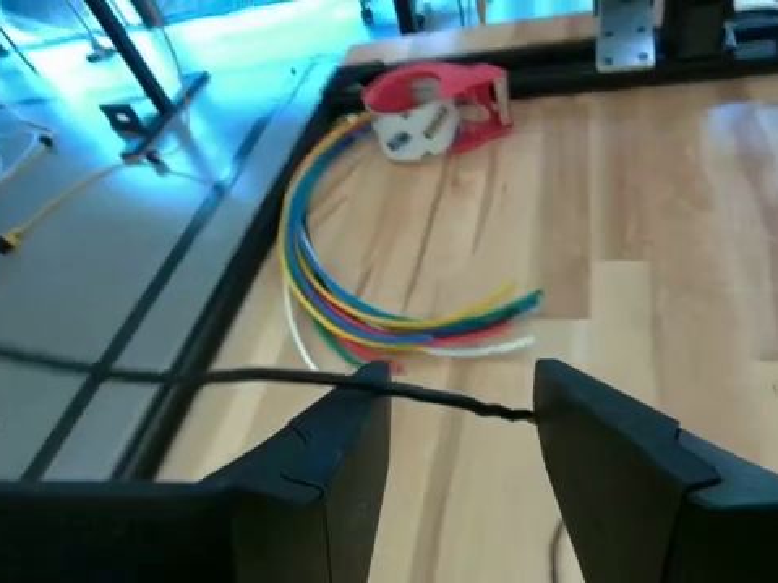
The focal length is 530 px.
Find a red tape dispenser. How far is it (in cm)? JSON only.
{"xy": [438, 102], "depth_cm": 46.6}
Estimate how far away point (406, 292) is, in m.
0.398
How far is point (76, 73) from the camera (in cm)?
333.9
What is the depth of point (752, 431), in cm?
27.5
